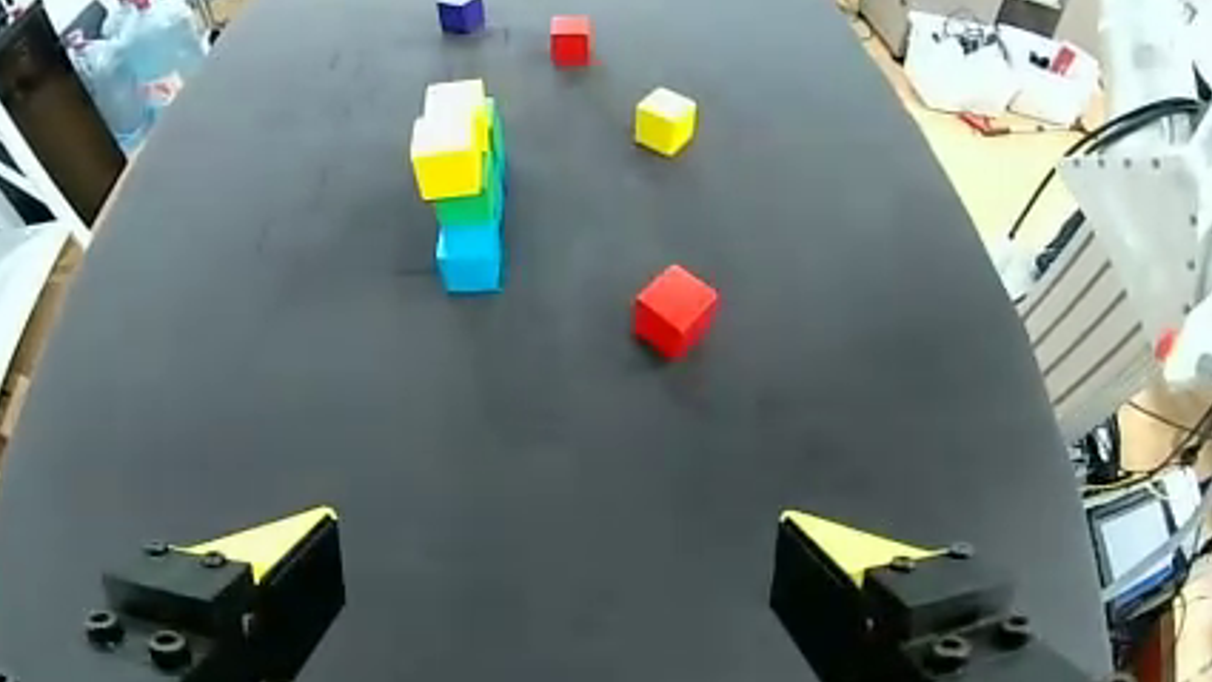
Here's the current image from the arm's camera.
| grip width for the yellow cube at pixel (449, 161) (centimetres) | 3.3 |
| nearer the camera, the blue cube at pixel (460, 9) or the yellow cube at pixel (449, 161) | yellow cube |
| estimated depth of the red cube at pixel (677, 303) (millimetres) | 293 |
